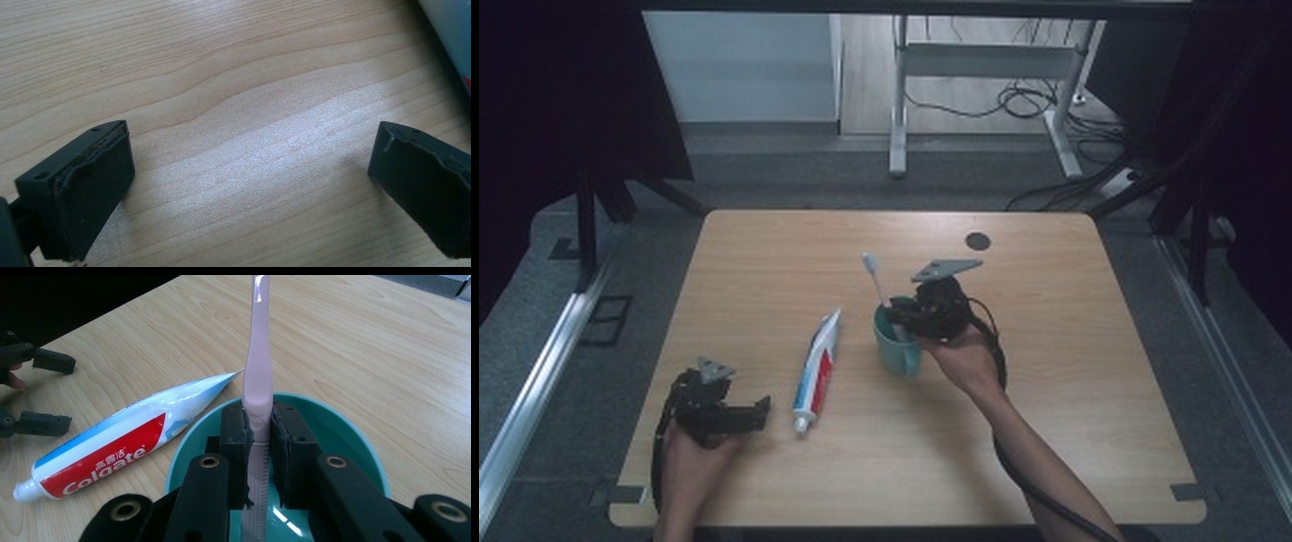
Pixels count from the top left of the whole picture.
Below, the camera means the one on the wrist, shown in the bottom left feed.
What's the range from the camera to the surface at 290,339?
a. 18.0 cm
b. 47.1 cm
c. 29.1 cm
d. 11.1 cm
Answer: c
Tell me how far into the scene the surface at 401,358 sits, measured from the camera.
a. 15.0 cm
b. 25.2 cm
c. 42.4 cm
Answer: b
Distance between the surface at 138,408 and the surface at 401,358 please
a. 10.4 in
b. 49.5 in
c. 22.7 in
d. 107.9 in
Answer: a
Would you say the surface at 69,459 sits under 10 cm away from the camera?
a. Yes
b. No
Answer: b
